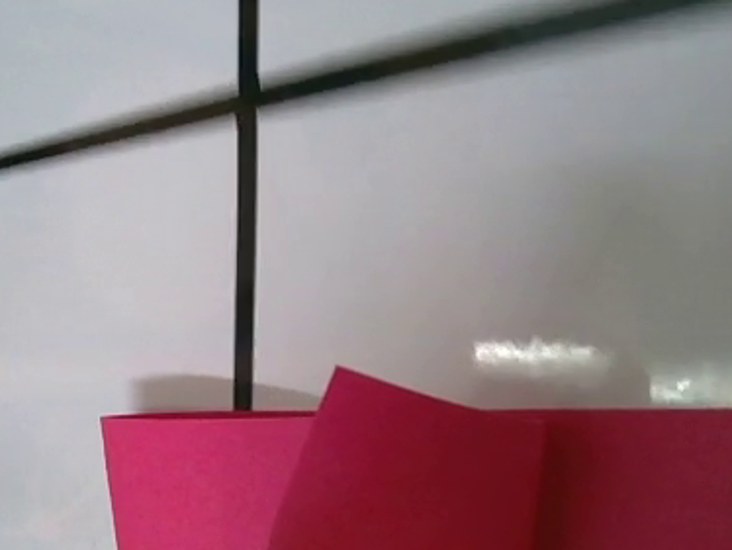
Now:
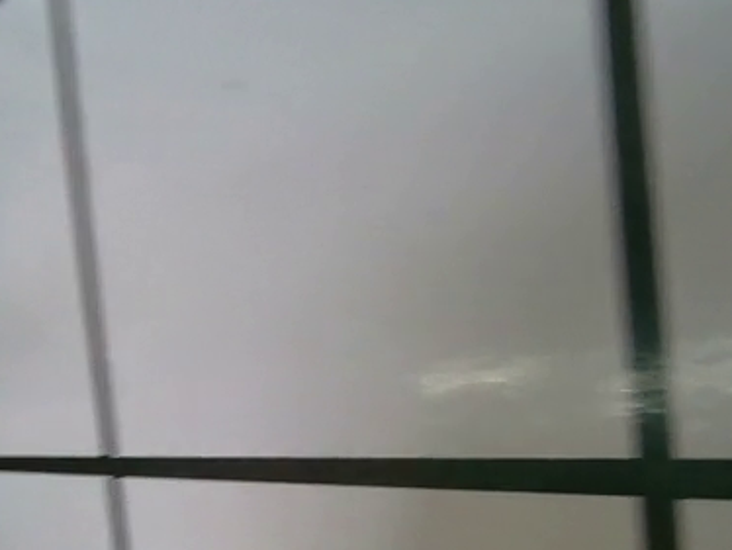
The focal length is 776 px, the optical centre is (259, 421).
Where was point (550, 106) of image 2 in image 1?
out of view
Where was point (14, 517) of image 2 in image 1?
out of view
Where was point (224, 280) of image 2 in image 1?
out of view
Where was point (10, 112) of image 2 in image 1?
[146, 301]
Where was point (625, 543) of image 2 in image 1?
out of view
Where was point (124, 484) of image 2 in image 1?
out of view
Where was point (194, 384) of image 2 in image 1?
out of view
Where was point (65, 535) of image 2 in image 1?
out of view
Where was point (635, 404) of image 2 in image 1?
out of view
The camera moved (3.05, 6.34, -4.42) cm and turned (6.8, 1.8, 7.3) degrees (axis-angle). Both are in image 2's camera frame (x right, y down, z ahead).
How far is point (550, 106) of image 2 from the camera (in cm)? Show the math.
Match in image 1: out of view, so can't triangulate
Depth by eye: about 8.1 cm
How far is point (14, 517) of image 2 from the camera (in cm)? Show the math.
Match in image 1: out of view, so can't triangulate
Depth by eye: about 18.3 cm
